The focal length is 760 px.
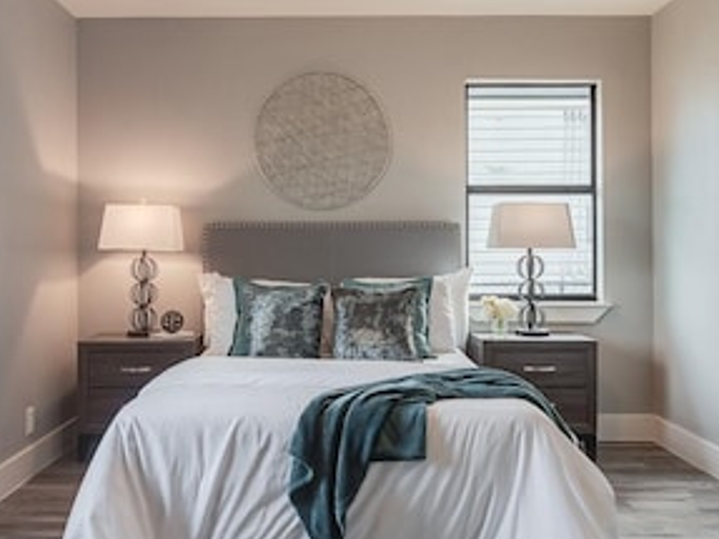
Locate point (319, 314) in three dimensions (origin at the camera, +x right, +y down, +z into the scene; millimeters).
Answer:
(-217, 228, 3911)

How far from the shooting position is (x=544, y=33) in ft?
15.1

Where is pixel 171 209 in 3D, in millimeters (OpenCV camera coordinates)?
(-1054, -336, 4166)

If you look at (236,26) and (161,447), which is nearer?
(161,447)

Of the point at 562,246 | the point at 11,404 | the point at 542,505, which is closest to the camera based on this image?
the point at 542,505

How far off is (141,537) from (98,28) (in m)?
3.22

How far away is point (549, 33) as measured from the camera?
15.2ft

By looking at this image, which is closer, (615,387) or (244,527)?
(244,527)

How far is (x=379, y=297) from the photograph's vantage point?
3.91 meters

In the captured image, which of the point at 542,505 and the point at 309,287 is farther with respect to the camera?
the point at 309,287

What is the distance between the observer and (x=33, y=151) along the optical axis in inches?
150

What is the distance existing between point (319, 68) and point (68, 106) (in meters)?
1.48

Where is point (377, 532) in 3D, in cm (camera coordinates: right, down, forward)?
(5, 85, 250)

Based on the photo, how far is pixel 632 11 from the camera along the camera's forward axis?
4.56 m

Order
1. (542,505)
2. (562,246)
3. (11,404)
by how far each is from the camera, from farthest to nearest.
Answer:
1. (562,246)
2. (11,404)
3. (542,505)

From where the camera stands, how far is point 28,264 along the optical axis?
12.4ft

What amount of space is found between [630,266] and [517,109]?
1.16 m

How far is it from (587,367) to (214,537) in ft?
7.92

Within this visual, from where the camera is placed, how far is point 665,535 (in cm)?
321

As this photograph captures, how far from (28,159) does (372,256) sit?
1.94 metres

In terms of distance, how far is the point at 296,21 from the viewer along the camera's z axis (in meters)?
4.48

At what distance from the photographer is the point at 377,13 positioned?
176 inches

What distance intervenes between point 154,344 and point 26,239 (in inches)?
33.2
